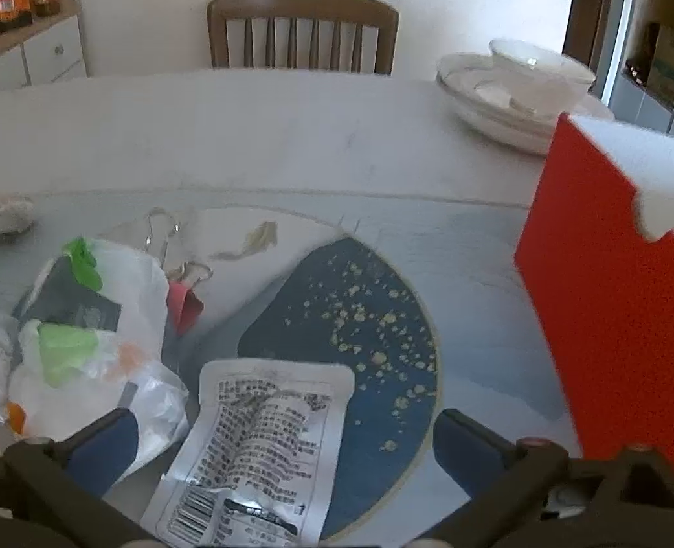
[INFO] viewer distance to the silver foil packet at (257, 452) (m): 0.178
[INFO] viewer distance to the red binder clip at (186, 303) (m): 0.241
[INFO] viewer distance to the surface at (443, 46) (m): 1.149
[INFO] viewer distance to the red box at (642, 306) (m): 0.175
[INFO] viewer distance to the surface at (630, 92) (m): 2.377
[INFO] viewer distance to the surface at (443, 499) (m): 0.186
[INFO] sensor-to-surface at (23, 8) distance (m): 0.834
